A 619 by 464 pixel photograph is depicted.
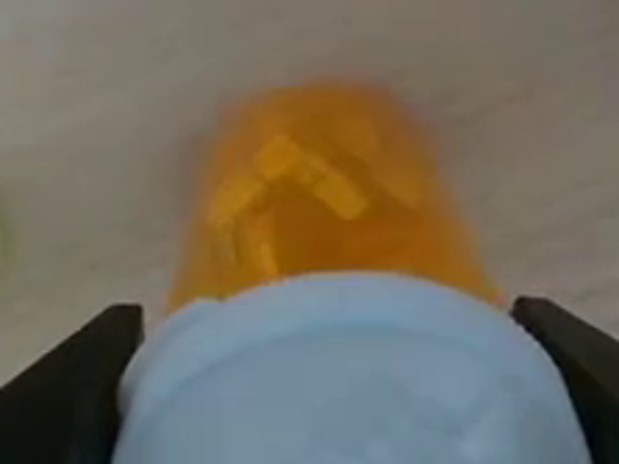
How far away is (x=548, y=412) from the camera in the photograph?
80 mm

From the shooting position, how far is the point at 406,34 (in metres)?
0.14

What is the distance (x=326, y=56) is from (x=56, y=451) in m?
0.09

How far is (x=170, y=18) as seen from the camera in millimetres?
138

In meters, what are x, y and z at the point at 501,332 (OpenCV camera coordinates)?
(0.016, 0.009, 0.080)

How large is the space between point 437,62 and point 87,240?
0.07 m

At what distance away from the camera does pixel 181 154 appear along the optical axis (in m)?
0.15

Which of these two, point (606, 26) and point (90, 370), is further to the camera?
point (606, 26)

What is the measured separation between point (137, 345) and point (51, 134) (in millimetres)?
63

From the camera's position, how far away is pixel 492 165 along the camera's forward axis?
5.81 inches

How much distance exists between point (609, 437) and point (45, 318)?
107mm

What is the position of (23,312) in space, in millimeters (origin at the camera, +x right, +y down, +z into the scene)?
(-51, 14, 158)

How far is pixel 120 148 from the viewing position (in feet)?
0.48

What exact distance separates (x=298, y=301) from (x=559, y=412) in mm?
25

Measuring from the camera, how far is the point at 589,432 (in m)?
0.08

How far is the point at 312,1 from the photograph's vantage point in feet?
0.45

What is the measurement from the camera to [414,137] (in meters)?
0.14

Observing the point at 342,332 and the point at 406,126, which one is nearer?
the point at 342,332

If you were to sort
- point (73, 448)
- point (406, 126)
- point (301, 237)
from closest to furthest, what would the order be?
point (73, 448) < point (301, 237) < point (406, 126)

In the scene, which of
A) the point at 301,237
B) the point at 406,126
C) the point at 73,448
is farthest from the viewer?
the point at 406,126

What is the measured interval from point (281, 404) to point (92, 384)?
0.71 inches

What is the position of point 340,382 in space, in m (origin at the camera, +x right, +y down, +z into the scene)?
(0.002, 0.013, 0.078)

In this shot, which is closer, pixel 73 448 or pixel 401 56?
pixel 73 448
